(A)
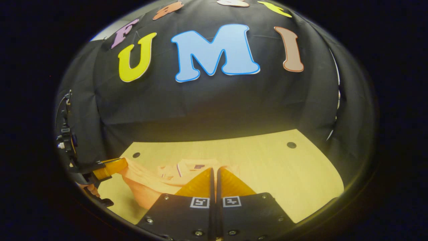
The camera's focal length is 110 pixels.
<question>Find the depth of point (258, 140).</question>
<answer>506 millimeters</answer>
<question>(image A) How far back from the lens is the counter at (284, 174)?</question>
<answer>291 millimeters</answer>
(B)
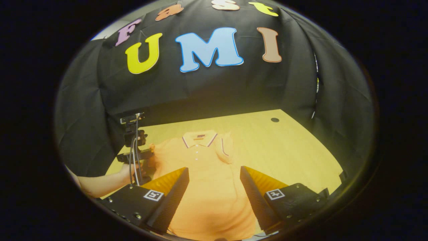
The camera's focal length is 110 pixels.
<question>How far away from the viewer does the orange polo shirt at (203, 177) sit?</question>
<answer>320 millimeters</answer>
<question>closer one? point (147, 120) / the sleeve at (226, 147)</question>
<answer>The sleeve at (226, 147)</answer>
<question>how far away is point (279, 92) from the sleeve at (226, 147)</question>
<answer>553 millimeters</answer>
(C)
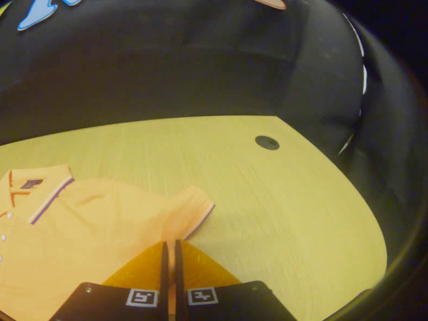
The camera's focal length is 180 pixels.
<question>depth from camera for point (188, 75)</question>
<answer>324 millimeters</answer>
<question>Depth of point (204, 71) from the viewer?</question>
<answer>327 millimeters</answer>
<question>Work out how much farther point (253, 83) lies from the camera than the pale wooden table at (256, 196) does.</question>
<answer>157 millimeters</answer>
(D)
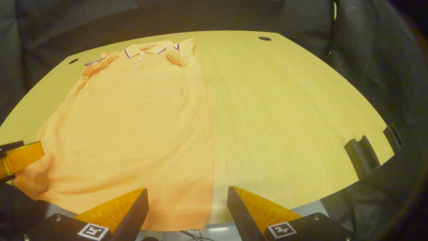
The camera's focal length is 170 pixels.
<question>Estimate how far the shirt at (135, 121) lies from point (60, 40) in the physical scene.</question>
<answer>842 millimeters</answer>
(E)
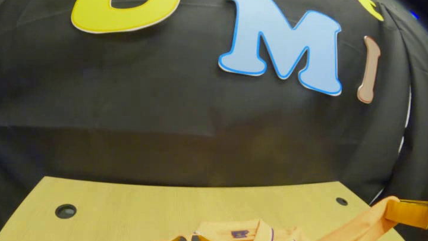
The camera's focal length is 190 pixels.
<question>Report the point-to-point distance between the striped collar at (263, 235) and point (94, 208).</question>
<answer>404 millimeters</answer>
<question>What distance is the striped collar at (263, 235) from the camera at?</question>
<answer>328 millimeters</answer>
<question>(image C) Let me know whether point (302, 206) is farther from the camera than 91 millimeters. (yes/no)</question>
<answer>Yes</answer>
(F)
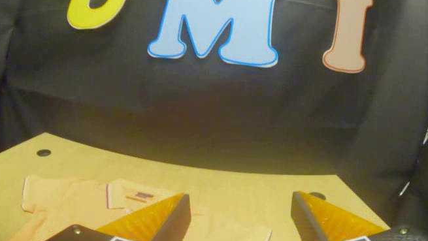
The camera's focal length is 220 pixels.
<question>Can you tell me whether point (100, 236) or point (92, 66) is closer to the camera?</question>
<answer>Point (100, 236)</answer>
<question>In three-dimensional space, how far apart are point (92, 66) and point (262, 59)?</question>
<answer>505 millimeters</answer>
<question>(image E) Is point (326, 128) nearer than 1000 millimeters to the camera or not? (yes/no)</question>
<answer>Yes</answer>
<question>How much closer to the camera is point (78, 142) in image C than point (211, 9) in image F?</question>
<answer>203 millimeters</answer>
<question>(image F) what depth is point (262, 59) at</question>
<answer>491 millimeters</answer>
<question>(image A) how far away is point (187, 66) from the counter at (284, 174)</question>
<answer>610 millimeters</answer>
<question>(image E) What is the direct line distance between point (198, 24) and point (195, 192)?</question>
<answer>528 millimeters</answer>
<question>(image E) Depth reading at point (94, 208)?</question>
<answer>343 millimeters</answer>
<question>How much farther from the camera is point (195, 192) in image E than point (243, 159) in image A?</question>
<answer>92 millimeters</answer>
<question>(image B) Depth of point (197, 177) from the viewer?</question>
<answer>319 millimeters</answer>
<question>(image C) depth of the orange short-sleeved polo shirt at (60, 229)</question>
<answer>127 millimeters</answer>
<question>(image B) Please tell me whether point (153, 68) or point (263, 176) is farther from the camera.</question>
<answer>Point (153, 68)</answer>
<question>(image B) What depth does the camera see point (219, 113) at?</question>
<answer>683 millimeters</answer>
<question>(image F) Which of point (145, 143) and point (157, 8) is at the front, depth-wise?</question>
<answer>Point (157, 8)</answer>
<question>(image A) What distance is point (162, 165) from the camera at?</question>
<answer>401 millimeters</answer>
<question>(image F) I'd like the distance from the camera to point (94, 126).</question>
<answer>601 millimeters</answer>
